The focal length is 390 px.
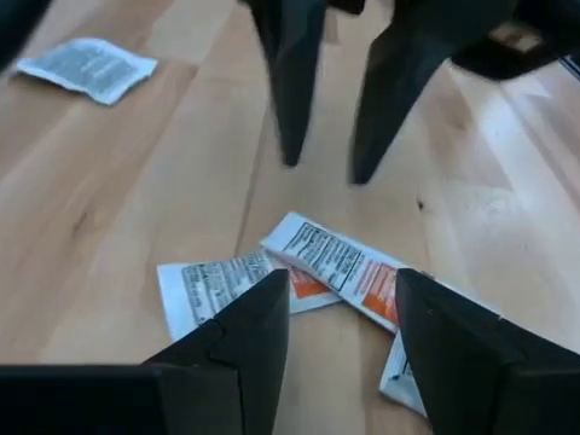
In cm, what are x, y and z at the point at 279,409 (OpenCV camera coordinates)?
(-0.3, 5.1, 10.3)

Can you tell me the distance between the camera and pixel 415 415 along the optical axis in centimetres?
10.7

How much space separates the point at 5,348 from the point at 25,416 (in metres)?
0.09

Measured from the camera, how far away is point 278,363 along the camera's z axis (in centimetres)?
8.7

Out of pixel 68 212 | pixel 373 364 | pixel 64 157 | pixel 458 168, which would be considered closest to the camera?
pixel 373 364

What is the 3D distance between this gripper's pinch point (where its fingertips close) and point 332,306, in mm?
23

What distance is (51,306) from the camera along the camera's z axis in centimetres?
11.5

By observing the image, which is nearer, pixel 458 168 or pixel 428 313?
pixel 428 313

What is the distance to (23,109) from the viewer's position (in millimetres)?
180

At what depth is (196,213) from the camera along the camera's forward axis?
151 mm

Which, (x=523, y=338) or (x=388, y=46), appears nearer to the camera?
(x=523, y=338)

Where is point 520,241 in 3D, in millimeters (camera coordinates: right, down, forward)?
(103, 11, 169)

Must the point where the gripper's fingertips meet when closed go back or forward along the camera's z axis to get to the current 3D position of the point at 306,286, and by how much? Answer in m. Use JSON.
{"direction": "forward", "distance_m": 0.023}

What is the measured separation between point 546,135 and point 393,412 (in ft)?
0.76

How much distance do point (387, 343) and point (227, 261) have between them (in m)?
0.06

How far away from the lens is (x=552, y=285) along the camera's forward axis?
15.2 cm

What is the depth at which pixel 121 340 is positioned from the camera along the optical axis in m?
0.11

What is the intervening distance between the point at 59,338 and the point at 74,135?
0.321ft

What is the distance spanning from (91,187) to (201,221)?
4.4 cm

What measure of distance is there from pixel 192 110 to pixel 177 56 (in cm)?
6.4

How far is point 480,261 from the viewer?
0.512 feet

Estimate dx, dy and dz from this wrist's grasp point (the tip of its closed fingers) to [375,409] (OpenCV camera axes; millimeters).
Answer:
(8, 33, -2)

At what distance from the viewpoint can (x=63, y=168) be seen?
0.514 ft

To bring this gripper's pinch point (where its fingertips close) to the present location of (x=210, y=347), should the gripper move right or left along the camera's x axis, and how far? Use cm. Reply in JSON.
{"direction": "left", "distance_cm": 2.8}

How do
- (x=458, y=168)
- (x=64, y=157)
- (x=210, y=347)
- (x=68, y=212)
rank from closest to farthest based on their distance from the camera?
(x=210, y=347)
(x=68, y=212)
(x=64, y=157)
(x=458, y=168)

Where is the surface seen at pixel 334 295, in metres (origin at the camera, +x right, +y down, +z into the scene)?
(0.015, 0.026, 0.131)

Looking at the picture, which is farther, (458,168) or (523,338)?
(458,168)
